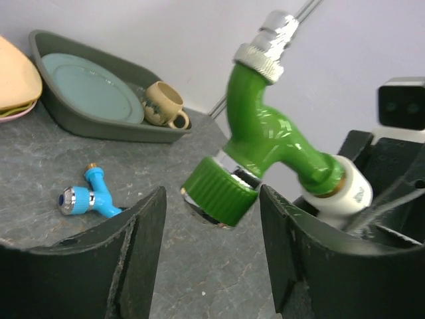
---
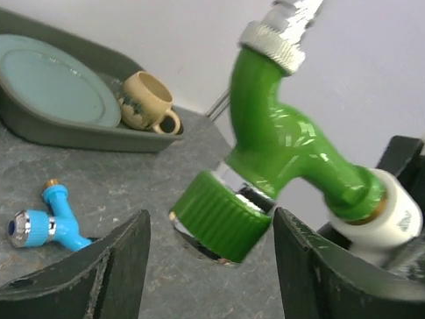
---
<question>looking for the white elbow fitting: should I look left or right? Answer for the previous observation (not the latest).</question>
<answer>right</answer>
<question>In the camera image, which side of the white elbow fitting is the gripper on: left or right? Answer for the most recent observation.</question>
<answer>left</answer>
